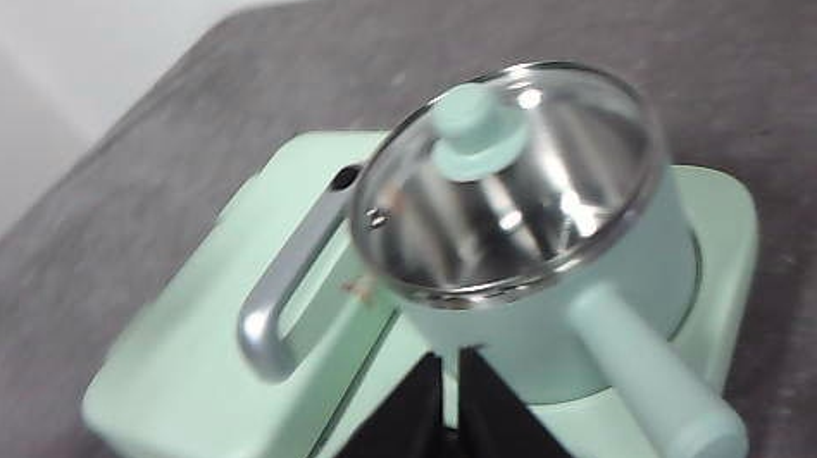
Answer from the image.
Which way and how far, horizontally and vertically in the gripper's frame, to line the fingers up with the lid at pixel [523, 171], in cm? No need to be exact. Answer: right: 3 cm, down: 5 cm
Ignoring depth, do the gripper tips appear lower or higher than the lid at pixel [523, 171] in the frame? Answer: lower
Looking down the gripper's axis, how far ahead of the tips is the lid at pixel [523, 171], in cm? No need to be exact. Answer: 22 cm
